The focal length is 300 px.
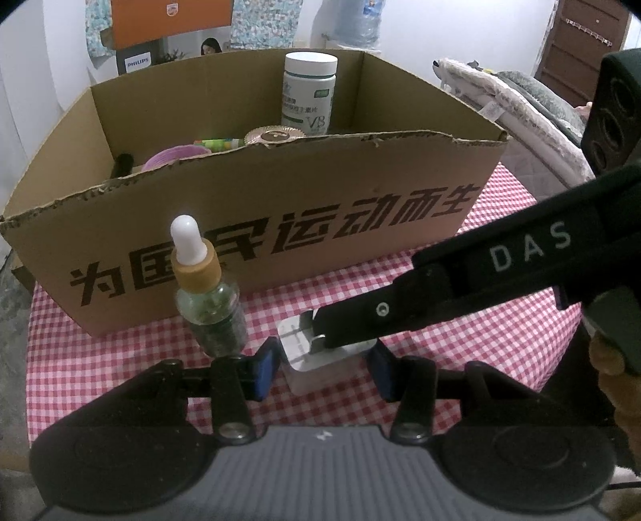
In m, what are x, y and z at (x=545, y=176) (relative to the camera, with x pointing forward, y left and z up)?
(0.477, -0.461, 0.205)

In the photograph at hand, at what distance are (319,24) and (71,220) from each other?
1852 millimetres

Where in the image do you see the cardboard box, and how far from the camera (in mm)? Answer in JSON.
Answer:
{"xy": [280, 224], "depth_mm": 147}

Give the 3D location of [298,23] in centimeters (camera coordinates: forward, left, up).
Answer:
(125.7, 14.2, 142.4)

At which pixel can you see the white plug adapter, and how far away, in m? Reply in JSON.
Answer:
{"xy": [316, 353], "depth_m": 0.121}

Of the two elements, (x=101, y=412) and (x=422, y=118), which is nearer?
(x=101, y=412)

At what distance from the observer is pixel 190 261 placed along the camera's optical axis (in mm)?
107

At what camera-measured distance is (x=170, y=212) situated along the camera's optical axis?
0.371ft

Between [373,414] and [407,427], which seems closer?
[407,427]

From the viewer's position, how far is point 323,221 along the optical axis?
15.9 cm

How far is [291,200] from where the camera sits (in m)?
0.14

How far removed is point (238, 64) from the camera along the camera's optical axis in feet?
0.77

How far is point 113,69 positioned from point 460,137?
4.992 ft

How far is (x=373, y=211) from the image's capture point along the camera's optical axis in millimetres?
169

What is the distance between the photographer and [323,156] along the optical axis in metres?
0.12

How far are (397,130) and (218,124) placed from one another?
0.610 feet

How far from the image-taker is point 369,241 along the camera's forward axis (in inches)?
7.64

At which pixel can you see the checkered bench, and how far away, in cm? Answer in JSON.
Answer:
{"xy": [119, 360], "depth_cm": 15.2}

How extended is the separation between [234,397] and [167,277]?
0.10 metres

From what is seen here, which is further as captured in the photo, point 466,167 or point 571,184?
point 571,184
